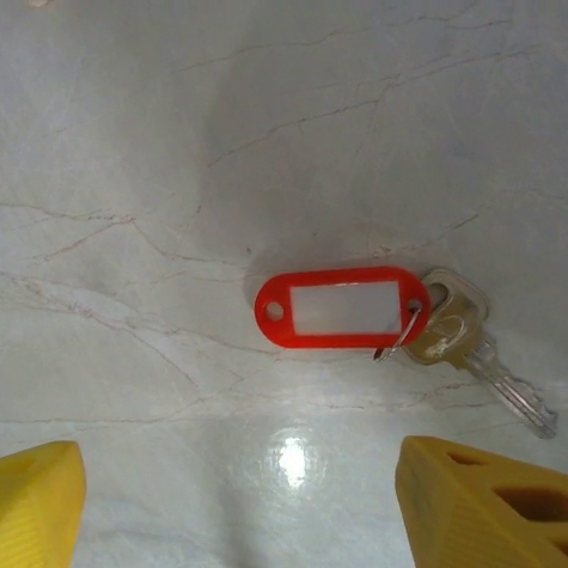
[request] Which way should the wrist shift in the image, right or left, to go from hovering above the key at x=456, y=337 to hovering above the oblong red tag at x=339, y=307?
[reply] Left.
[request] Would you disagree or agree with calling it a mistake to say the key at x=456, y=337 is right of the gripper from the camera's view?
[reply] Disagree.
